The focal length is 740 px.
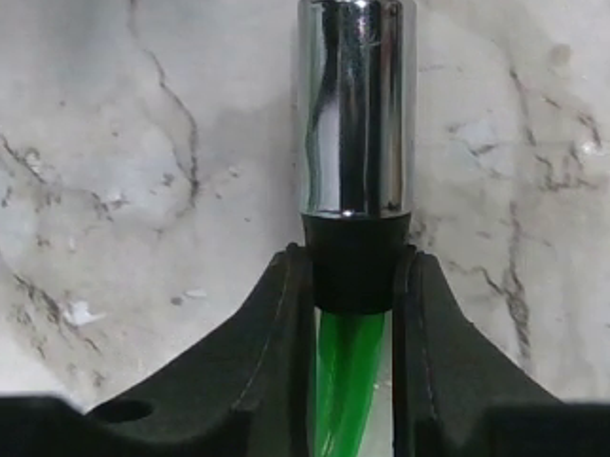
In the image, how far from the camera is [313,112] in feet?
0.441

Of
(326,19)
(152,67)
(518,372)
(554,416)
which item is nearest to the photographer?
(554,416)

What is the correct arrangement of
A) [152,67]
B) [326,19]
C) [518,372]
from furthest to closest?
[152,67], [326,19], [518,372]

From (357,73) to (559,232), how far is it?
57 mm

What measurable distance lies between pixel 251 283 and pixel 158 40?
0.055 metres

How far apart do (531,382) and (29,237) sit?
12.4cm

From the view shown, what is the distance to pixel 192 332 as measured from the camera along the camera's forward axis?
0.559 ft

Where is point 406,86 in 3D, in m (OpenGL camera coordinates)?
(0.019, 0.026, -0.135)

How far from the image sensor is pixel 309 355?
13.6cm

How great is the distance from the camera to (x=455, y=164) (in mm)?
151

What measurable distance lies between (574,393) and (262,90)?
9.4 centimetres

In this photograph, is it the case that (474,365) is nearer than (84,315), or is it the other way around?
(474,365)

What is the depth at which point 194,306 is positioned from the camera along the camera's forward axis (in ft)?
0.554

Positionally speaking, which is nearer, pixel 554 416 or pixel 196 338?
pixel 554 416

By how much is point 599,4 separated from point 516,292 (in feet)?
0.203

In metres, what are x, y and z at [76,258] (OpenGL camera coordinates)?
(-0.050, -0.006, -0.171)

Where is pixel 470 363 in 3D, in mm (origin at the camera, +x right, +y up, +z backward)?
(20, -16, -88)

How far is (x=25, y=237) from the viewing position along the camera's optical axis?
6.75 inches

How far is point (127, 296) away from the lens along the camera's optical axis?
0.171 meters

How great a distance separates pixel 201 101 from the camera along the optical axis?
157mm

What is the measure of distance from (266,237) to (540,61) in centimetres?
6.8

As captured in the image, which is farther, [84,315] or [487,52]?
[84,315]

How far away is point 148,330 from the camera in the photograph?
17.2 cm
